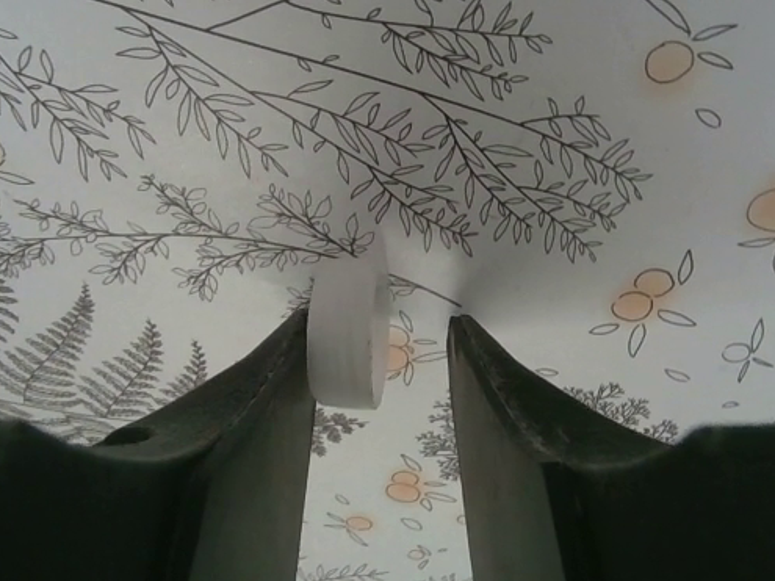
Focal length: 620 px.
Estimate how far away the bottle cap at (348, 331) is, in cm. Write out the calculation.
Real size ~ 3.3 cm
Endpoints: (342, 408), (354, 258)
Apparent size = sqrt((354 - 342)**2 + (408 - 258)**2) = 150 px
Depth = focal length * real size / apparent size = 620 * 3.3 / 150 = 13.6 cm
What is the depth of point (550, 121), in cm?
12.1
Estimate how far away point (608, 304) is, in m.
0.146
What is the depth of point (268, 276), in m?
0.148
